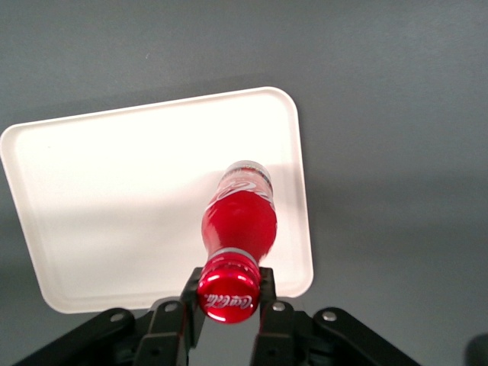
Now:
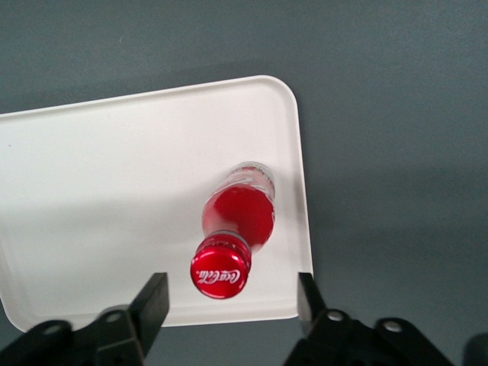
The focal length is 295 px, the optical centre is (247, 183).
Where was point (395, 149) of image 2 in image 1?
[383, 151]
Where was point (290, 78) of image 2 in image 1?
[292, 89]
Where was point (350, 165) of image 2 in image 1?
[344, 164]
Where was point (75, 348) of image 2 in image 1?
on the gripper
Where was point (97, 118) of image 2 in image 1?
[125, 123]
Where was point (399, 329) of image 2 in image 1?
on the gripper
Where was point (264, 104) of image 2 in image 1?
[269, 112]
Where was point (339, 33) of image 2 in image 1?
[334, 51]
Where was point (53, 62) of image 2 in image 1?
[88, 76]
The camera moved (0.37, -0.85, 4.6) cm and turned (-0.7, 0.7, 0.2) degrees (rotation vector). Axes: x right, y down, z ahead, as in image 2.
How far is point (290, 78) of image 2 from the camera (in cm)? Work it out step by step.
Same point in image 1: (292, 89)
Lens distortion: small
With the camera's turn undone = (292, 89) rotated by (0.7, -0.7, -0.2) degrees = (288, 85)
Shift in y = 85 - 78 = 7 px, too small to triangulate
Estimated depth ≈ 29.0 cm
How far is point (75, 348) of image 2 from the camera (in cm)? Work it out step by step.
Same point in image 1: it moves with the camera, so can't triangulate
Estimated depth ≈ 9.5 cm
